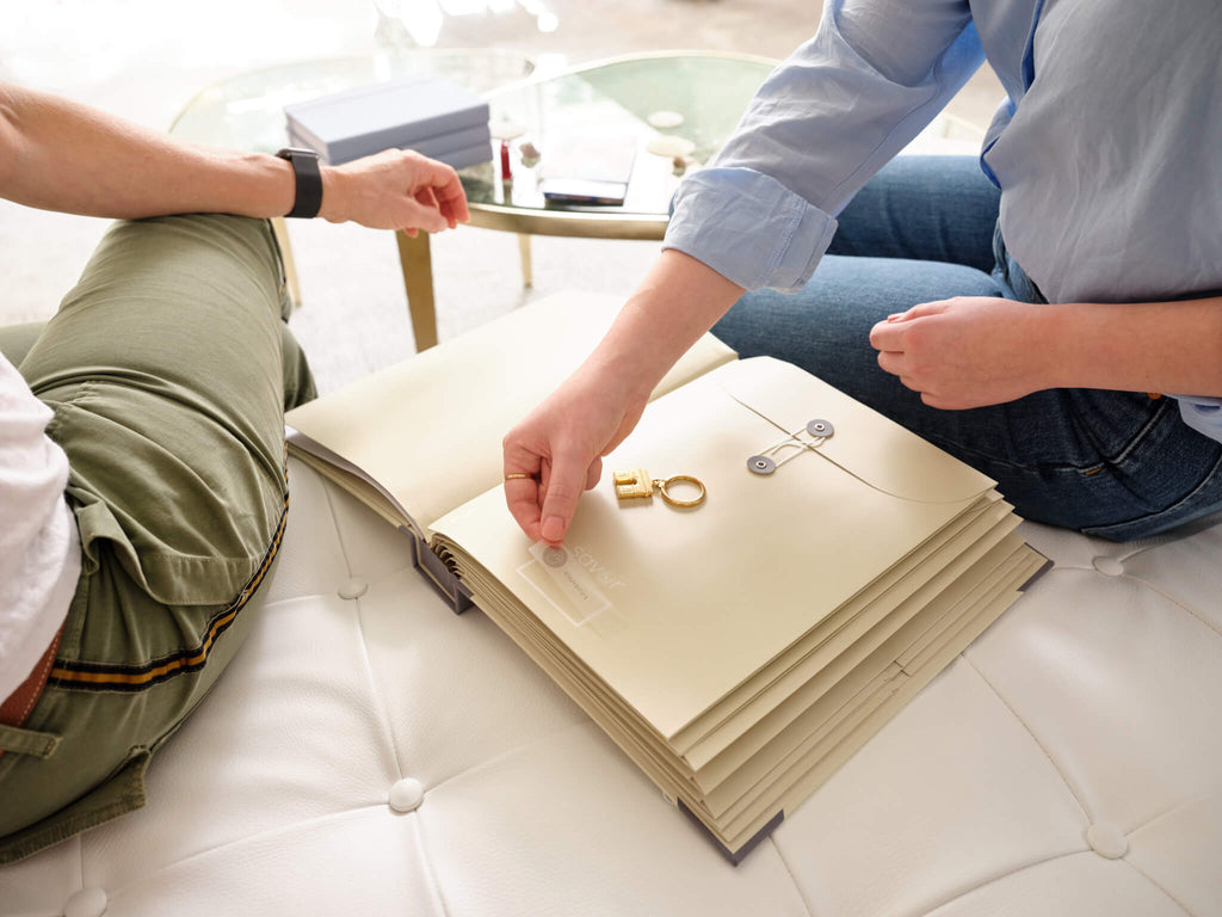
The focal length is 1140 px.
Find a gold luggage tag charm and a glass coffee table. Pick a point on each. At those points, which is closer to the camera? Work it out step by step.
Gold luggage tag charm: at (648, 485), depth ≈ 95.7 cm
Glass coffee table: at (526, 133), depth ≈ 175.3 cm
Depths: 95.7 < 175.3
Closer to the camera: gold luggage tag charm
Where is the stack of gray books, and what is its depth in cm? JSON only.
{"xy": [395, 121], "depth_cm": 151.6}
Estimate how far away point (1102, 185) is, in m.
0.920
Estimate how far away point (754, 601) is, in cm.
87.4
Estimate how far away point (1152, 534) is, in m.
1.039
